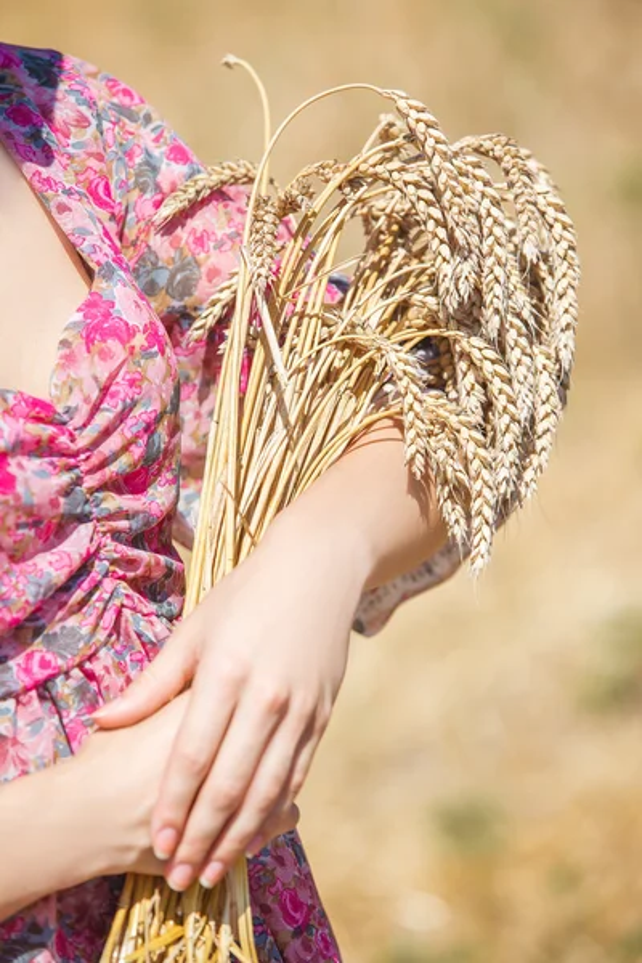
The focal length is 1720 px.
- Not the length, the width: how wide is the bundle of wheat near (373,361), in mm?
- Approximately 194 mm.
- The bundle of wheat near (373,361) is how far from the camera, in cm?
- Somewhere near 77.2 cm.
